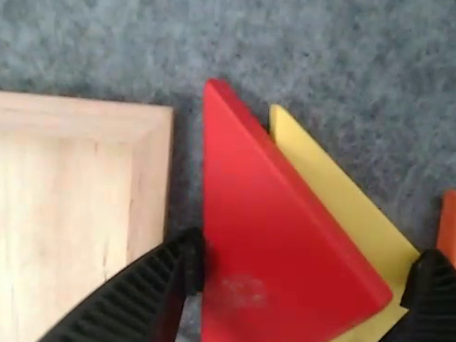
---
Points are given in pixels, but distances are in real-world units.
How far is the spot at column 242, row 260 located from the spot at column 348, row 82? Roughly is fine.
Approx. 2 in.

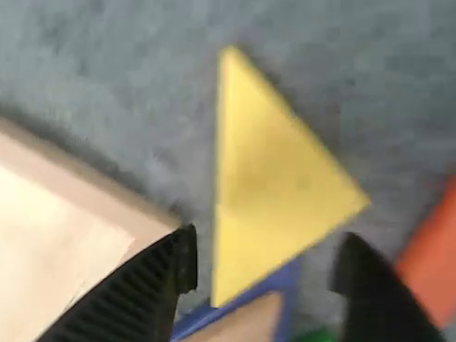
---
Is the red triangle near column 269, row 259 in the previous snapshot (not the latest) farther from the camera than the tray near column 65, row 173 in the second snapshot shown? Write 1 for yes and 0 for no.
0

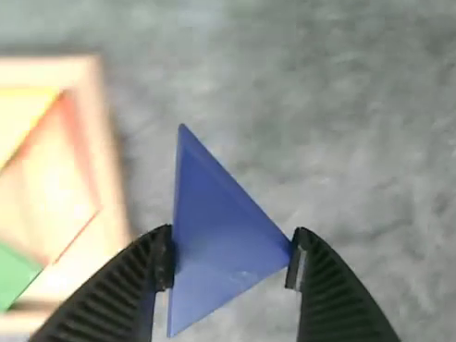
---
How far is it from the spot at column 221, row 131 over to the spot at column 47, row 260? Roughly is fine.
Approx. 4 in.

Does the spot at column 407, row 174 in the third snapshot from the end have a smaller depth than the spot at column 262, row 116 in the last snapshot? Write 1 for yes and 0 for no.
1

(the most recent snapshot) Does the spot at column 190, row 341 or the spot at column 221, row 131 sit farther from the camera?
The spot at column 190, row 341.

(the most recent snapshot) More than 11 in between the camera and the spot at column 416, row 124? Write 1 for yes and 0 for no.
0

